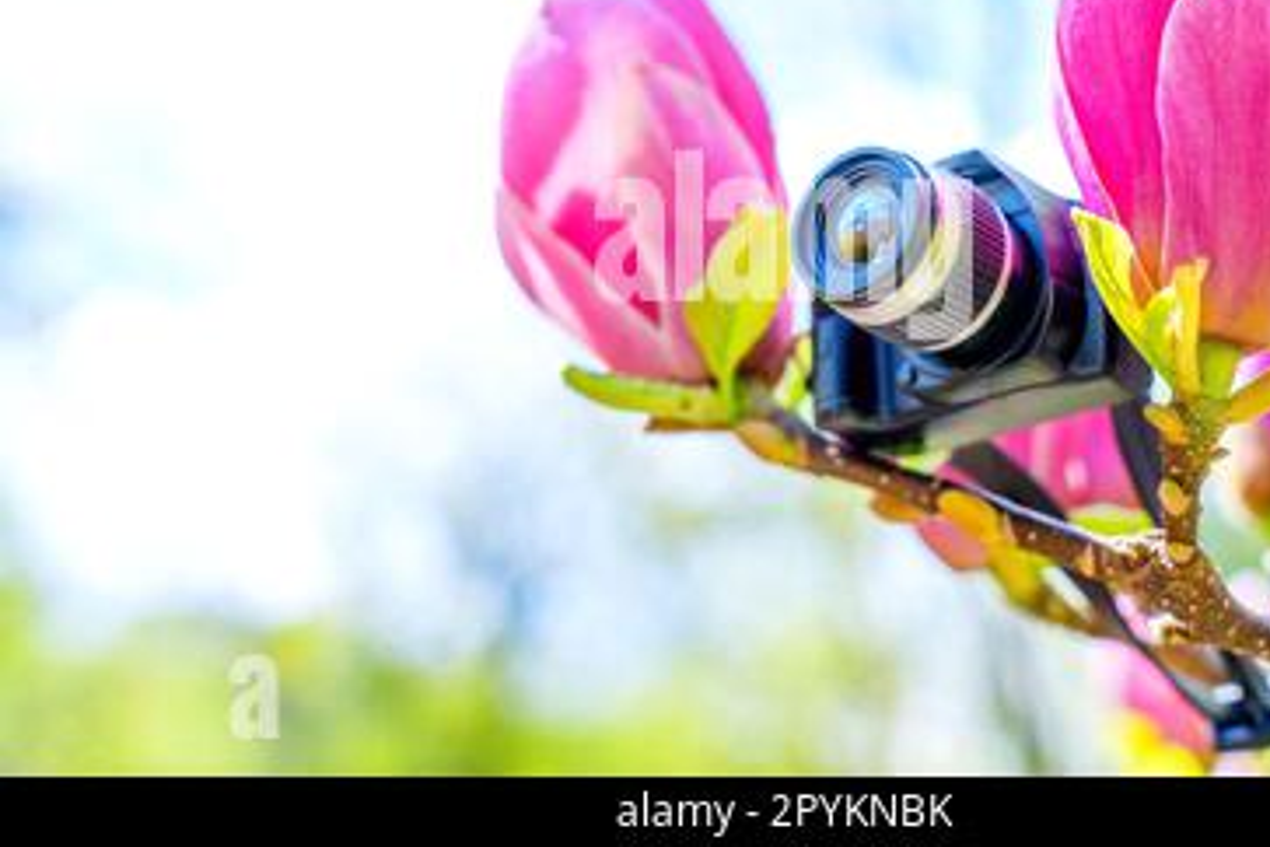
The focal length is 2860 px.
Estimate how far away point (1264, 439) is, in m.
0.508
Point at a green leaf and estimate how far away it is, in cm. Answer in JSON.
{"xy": [739, 292], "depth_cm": 41.9}
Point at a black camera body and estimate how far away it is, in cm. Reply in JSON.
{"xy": [995, 344], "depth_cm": 40.5}
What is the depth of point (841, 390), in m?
0.427
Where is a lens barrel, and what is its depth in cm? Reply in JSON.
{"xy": [904, 250], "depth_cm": 38.1}
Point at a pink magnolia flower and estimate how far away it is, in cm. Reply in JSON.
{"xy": [1233, 54], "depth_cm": 38.1}
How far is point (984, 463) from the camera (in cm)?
44.4
